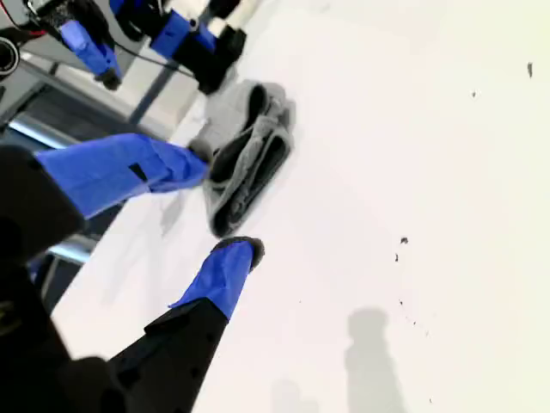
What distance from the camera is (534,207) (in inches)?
5.09

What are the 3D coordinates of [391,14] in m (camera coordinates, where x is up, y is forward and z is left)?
(0.128, 0.262, -0.076)

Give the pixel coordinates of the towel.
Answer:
(245, 158)

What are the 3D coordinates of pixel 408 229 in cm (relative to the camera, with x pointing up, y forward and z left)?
(-1.0, 16.8, -5.6)

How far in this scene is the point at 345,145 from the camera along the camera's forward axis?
0.779ft

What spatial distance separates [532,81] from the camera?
0.491 ft

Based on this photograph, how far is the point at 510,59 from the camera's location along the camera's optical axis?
0.537 ft

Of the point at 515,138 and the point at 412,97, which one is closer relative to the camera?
the point at 515,138

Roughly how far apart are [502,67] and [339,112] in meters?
0.109

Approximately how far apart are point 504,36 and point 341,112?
10.5 centimetres

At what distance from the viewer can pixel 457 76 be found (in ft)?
0.607

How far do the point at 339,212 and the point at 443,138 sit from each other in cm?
6.6

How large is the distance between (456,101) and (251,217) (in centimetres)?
16.4

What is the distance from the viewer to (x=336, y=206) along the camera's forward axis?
22.0 cm

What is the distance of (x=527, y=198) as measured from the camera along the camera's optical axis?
13.2 cm

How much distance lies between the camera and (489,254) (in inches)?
5.35

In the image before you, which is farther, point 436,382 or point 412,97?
point 412,97
